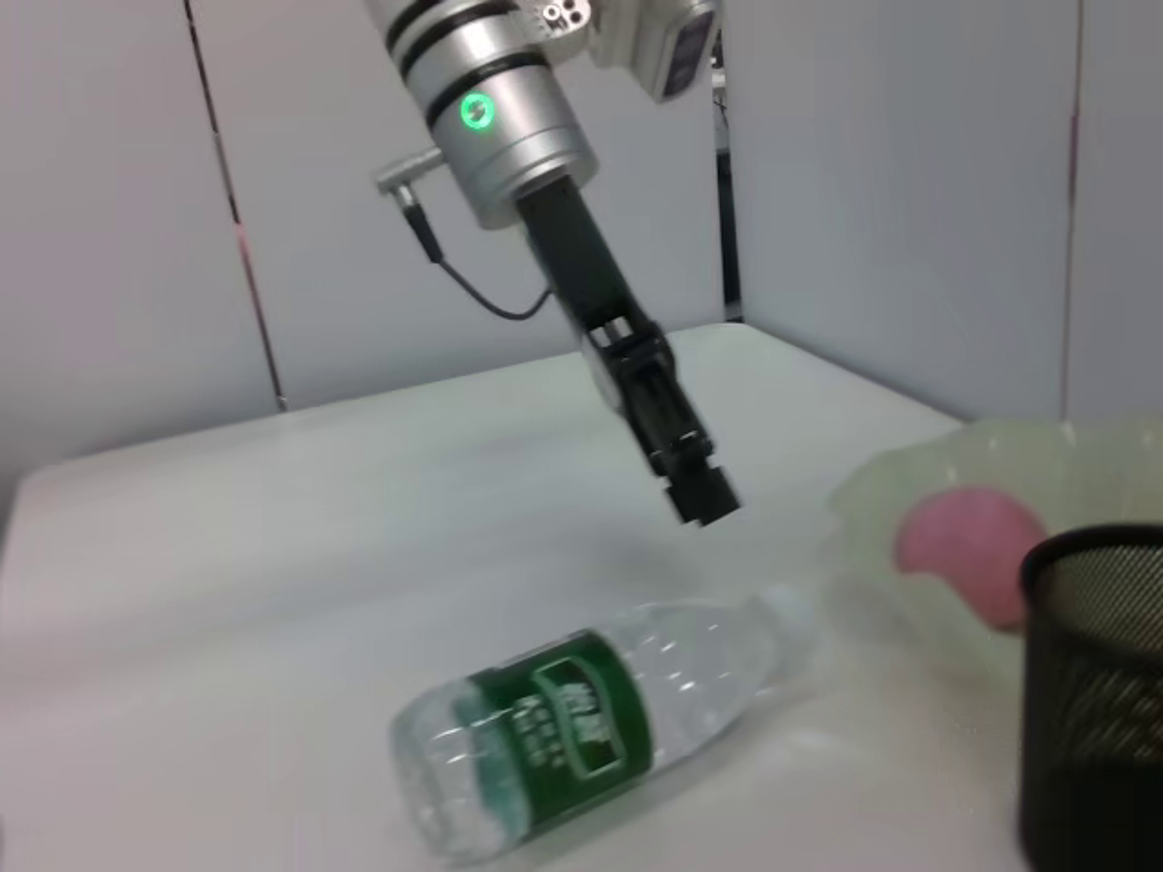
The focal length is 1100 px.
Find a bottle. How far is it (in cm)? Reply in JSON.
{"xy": [511, 749], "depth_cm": 37.8}
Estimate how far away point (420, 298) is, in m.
0.924
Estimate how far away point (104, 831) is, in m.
0.438
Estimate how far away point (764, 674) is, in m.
0.444
